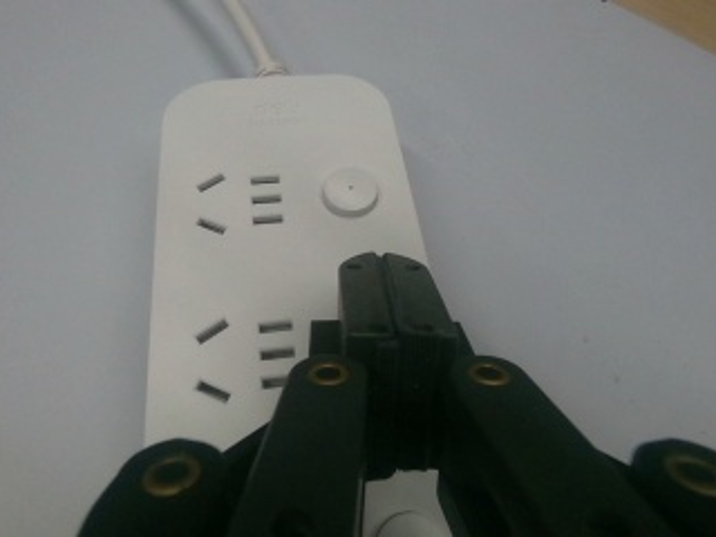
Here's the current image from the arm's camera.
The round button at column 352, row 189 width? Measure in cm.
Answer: 1.4 cm
